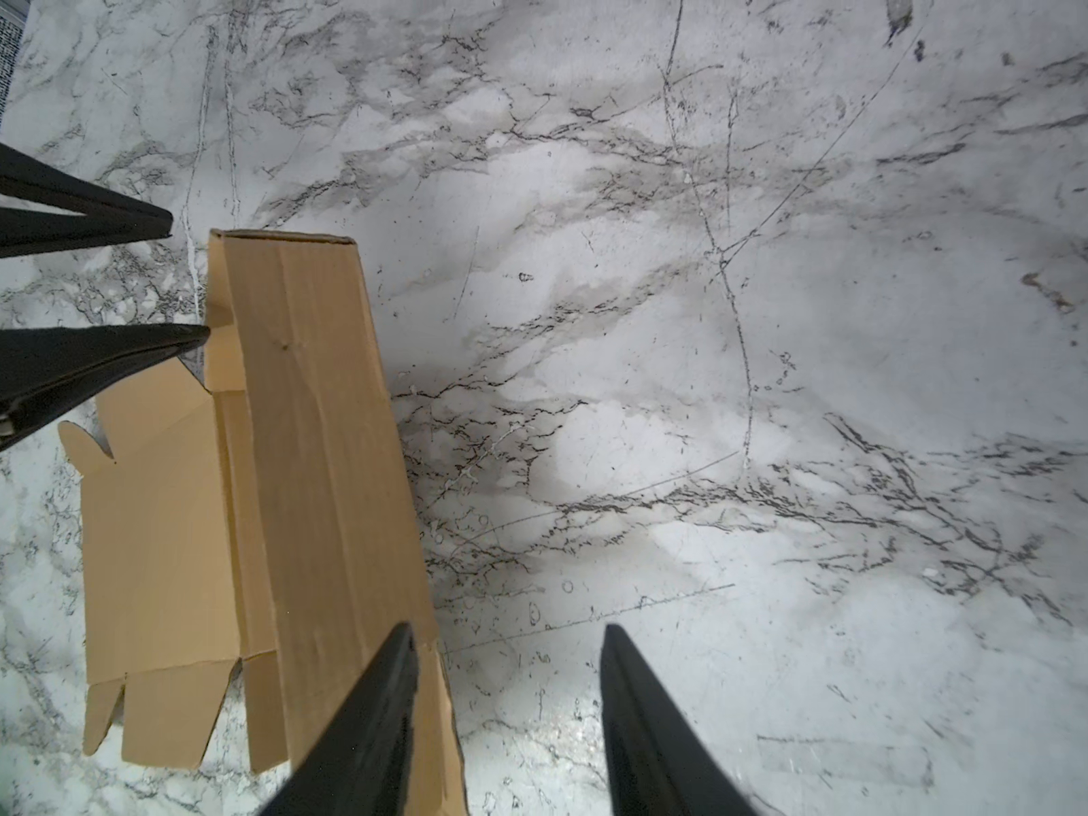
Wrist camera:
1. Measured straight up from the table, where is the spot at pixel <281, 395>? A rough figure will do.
It's 12 cm up.
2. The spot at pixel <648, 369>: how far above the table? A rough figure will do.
Its height is 0 cm.
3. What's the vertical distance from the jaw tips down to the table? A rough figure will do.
The tips are 14 cm up.
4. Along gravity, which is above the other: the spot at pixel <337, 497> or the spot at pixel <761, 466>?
It's the spot at pixel <337, 497>.
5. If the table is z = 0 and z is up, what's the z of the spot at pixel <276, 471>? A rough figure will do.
Its height is 12 cm.
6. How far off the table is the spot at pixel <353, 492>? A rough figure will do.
It's 10 cm up.
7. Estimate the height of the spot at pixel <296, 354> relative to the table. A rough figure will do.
It's 11 cm up.
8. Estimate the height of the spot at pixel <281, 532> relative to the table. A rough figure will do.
It's 12 cm up.
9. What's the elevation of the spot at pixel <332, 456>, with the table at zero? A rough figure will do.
It's 11 cm up.
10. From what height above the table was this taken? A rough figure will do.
The camera is at 23 cm.
